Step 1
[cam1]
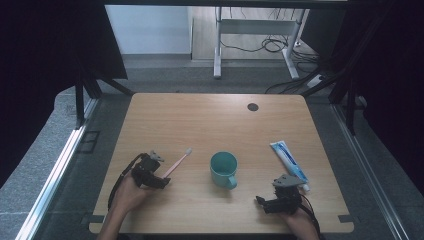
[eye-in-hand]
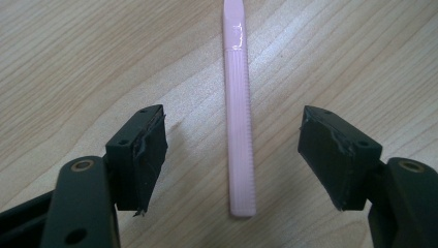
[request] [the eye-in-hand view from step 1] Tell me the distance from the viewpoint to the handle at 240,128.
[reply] roughly 0.115 m
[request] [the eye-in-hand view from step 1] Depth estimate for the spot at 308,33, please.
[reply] roughly 0.127 m
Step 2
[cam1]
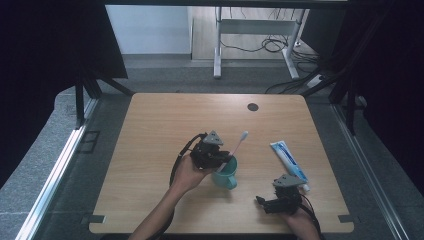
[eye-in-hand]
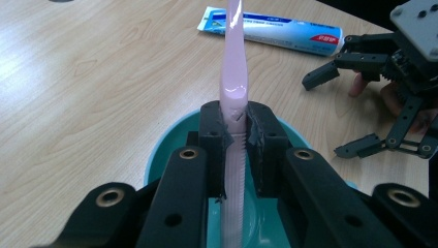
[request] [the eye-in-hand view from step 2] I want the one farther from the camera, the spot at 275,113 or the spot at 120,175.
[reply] the spot at 275,113
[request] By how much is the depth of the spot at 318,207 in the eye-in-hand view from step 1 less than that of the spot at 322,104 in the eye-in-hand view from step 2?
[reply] 0.158 m
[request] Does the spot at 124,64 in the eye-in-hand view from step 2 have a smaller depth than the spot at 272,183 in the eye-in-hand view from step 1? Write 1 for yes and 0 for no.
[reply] 0
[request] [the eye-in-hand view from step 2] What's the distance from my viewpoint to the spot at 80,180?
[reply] roughly 0.191 m
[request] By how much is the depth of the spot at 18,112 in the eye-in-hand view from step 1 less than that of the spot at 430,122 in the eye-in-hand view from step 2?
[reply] 0.078 m
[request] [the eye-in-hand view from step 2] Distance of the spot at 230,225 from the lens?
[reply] roughly 0.108 m
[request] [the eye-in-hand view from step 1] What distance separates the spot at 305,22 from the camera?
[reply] roughly 0.128 m
